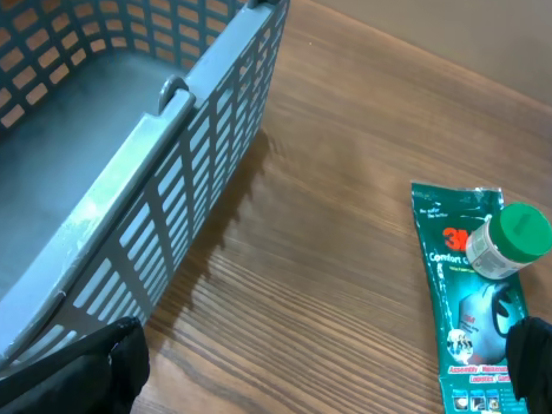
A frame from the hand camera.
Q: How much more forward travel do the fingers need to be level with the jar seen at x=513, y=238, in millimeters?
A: 285 mm
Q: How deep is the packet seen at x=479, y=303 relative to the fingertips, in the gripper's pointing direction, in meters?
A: 0.282 m
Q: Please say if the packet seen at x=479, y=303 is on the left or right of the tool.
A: right
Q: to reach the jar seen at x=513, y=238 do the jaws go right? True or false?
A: true
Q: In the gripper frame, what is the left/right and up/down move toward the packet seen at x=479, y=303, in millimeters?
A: right by 173 mm, down by 234 mm
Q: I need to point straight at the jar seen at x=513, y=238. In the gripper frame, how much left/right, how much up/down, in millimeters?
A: right by 196 mm, down by 146 mm
